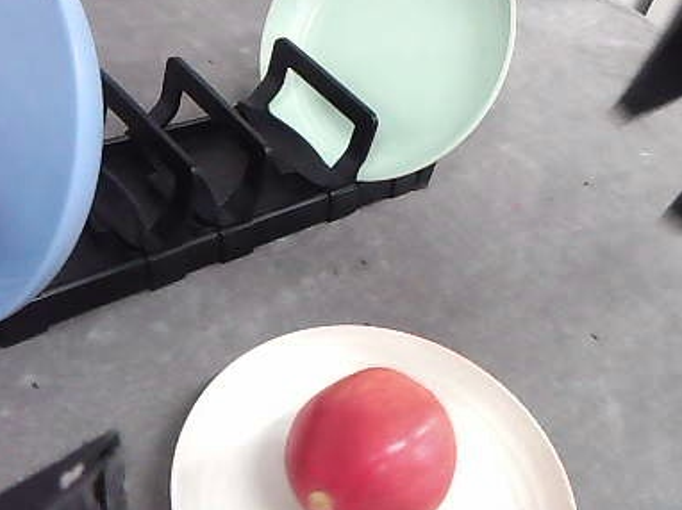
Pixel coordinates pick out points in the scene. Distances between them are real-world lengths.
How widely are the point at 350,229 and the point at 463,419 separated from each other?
0.568ft

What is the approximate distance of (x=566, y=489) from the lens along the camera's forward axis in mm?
423

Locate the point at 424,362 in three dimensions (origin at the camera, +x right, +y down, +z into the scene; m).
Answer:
(0.049, 0.063, 0.472)

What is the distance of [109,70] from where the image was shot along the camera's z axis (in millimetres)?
642

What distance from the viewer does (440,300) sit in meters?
0.542

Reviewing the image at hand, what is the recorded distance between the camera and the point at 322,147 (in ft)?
1.959

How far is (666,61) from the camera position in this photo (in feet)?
1.063

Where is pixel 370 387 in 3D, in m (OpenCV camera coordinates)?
(0.014, 0.062, 0.378)

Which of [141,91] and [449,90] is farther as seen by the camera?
[141,91]

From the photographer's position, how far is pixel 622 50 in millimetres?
920

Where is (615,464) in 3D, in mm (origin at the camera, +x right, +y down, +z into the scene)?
(164, 126, 475)

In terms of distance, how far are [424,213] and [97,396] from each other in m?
0.277

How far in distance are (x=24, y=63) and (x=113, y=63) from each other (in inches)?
9.83

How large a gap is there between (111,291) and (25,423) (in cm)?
9.0

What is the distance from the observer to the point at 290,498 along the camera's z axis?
1.335 ft

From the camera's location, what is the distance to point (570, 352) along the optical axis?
535mm

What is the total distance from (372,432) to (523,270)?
0.265m

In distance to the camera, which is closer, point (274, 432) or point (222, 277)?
point (274, 432)

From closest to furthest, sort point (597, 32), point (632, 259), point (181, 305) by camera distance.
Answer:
point (181, 305), point (632, 259), point (597, 32)

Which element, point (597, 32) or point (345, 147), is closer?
point (345, 147)

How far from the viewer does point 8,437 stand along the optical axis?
404 millimetres

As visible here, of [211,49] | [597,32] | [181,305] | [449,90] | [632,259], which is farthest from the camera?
[597,32]

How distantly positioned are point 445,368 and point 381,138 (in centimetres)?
19.1
